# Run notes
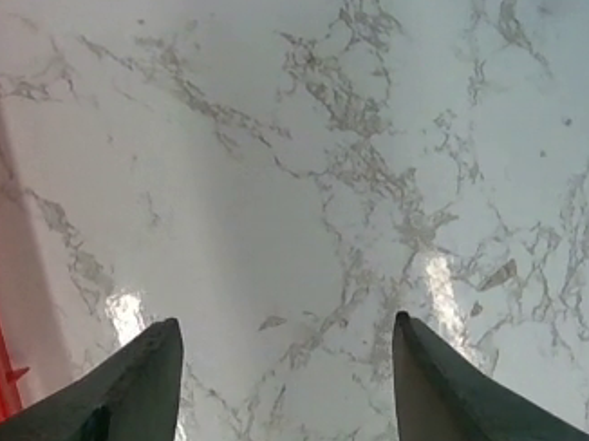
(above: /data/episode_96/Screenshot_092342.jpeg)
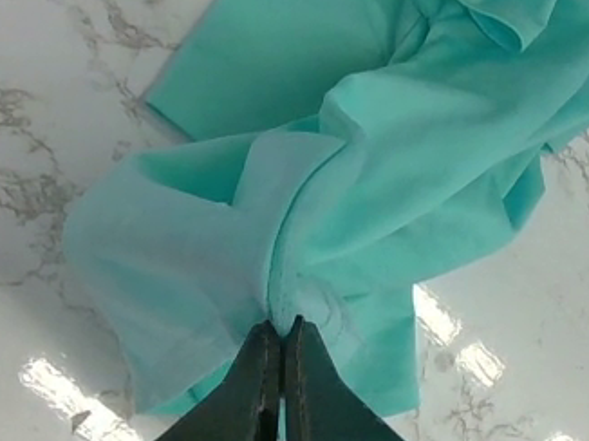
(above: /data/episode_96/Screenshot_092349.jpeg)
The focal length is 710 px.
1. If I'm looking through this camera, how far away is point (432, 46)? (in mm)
The camera is separated from point (432, 46) by 395mm.
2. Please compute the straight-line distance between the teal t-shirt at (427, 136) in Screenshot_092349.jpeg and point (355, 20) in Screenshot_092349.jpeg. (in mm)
The teal t-shirt at (427, 136) in Screenshot_092349.jpeg and point (355, 20) in Screenshot_092349.jpeg sit about 104mm from each other.
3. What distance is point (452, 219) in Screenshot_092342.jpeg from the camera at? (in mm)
The image puts point (452, 219) in Screenshot_092342.jpeg at a depth of 386mm.
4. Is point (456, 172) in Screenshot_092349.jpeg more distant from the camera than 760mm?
Nope
